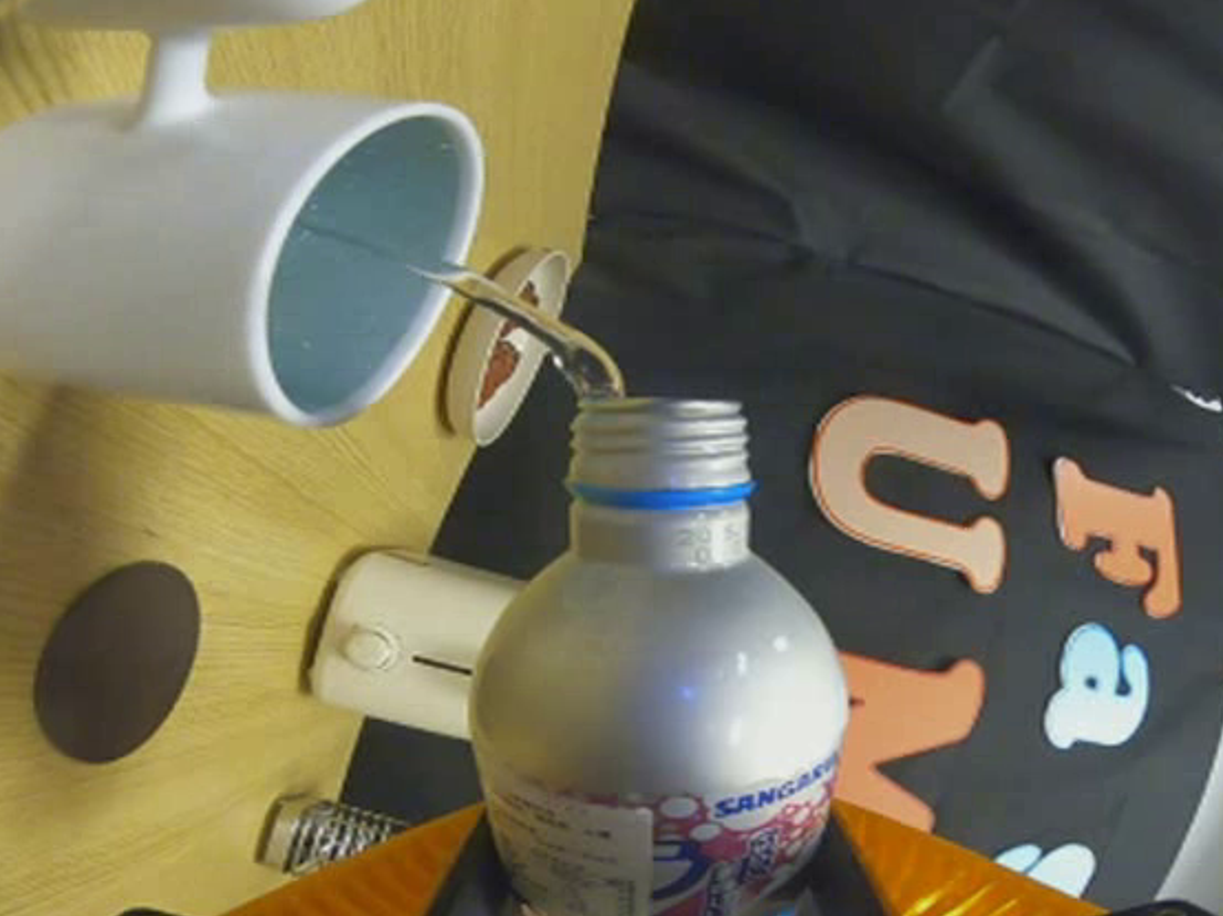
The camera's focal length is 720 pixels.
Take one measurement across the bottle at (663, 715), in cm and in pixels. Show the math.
Real size ≈ 6.0 cm
Opposite edges: (471, 715), (846, 715)
Apparent size = 846 - 471 = 375 px
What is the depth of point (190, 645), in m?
0.267
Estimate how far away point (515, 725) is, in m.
0.106
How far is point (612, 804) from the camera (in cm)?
10.0
